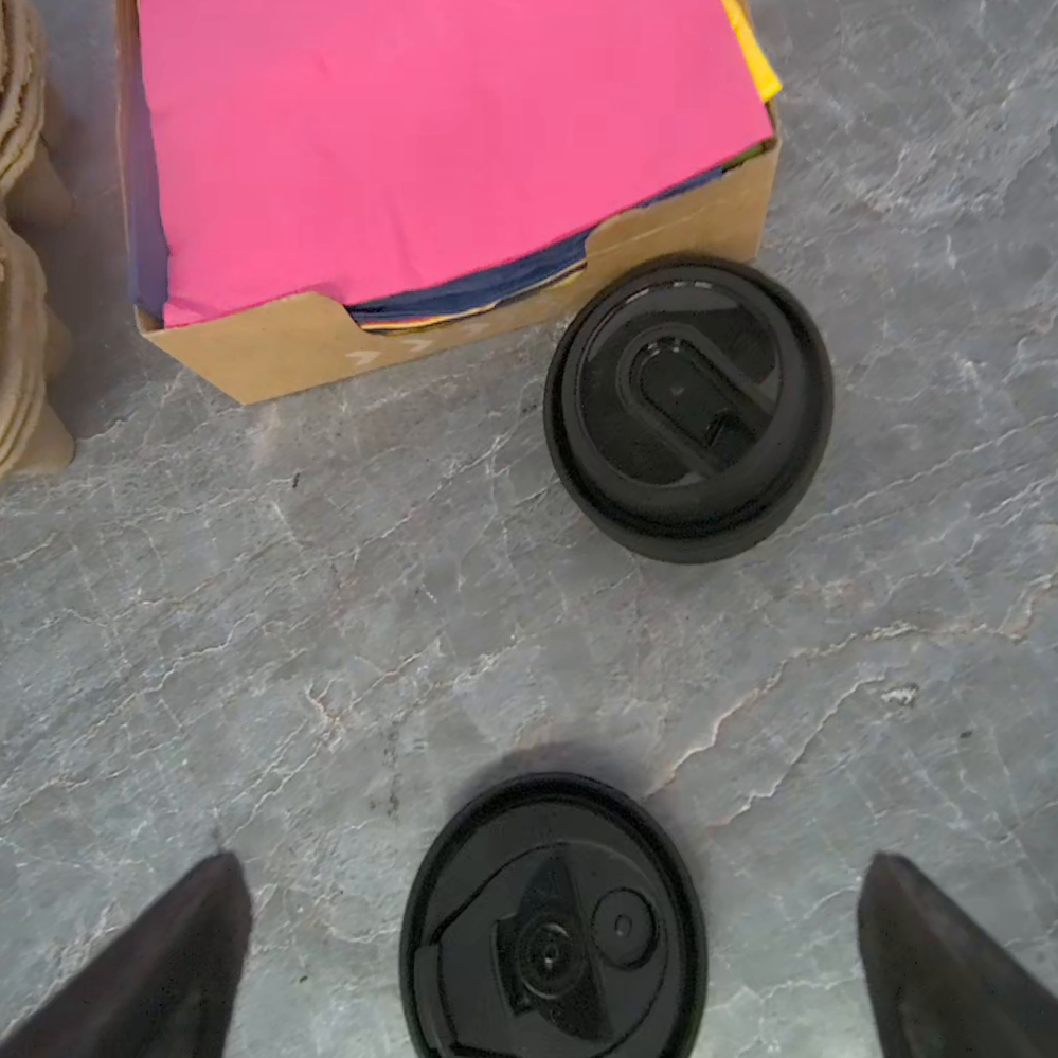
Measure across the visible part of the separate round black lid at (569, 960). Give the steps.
Actual span: about 9.3 cm
Opposite edges: (400, 960), (704, 960)
Span in pixels = 704 - 400 = 304 px
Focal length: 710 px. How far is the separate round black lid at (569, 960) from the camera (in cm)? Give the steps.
Distance = focal length * actual span / span in pixels = 710 * 9.3 / 304 = 21.7 cm
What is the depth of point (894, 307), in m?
0.251
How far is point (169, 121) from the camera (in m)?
0.249
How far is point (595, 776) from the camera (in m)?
0.231
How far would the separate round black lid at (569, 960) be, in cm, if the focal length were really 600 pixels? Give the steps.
Distance = focal length * actual span / span in pixels = 600 * 9.3 / 304 = 18.4 cm
